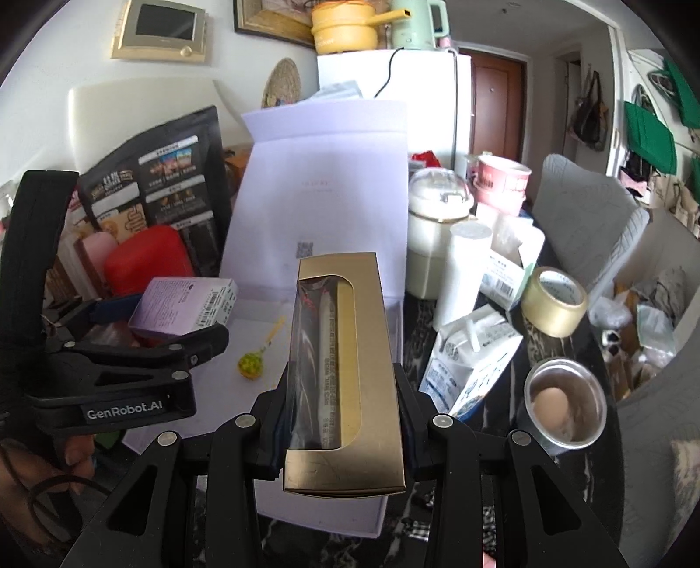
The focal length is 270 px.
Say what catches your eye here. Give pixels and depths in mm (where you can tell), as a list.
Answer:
- egg [564,401]: 180 mm
- long gold window box [345,372]
- milk carton [473,358]: 140 mm
- small yellow charm [250,363]: 260 mm

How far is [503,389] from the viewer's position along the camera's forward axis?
24.3cm

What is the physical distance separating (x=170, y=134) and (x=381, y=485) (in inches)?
15.30

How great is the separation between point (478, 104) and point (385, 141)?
354.2cm

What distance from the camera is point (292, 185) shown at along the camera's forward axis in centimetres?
31.5

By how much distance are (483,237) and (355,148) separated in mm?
197

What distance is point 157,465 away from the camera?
0.052 m

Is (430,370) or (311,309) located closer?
(311,309)

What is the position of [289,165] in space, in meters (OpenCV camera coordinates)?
(-0.072, -0.177, 0.322)

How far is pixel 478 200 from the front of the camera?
34.8 cm

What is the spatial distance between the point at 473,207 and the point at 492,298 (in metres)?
0.139

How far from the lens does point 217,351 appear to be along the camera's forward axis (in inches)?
5.72

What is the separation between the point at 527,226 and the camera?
283mm

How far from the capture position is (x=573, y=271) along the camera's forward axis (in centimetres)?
39.8

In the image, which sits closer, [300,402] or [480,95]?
[300,402]

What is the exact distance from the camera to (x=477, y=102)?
8.006ft

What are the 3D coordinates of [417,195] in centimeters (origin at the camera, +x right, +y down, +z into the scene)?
(8.2, -11.7, 28.1)

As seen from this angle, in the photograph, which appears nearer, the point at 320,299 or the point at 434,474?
the point at 434,474
